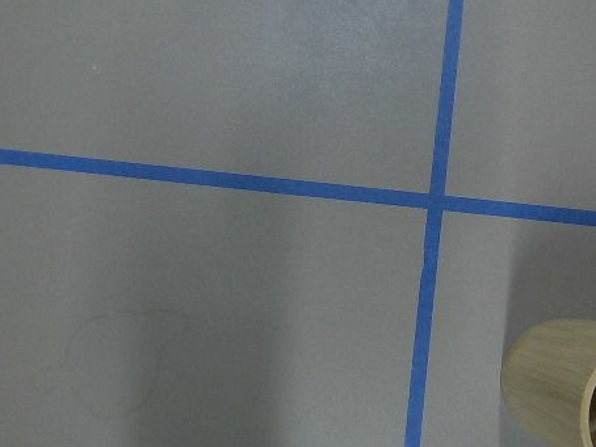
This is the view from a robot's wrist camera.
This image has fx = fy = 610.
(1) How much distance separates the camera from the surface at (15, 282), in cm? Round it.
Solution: around 40 cm
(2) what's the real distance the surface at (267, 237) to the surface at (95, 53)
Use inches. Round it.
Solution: around 7 in
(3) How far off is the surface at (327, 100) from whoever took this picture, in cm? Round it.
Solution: around 41 cm
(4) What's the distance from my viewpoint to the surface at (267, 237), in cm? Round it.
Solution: around 40 cm
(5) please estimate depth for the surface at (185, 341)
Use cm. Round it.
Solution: around 39 cm
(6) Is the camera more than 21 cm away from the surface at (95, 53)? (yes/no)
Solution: yes
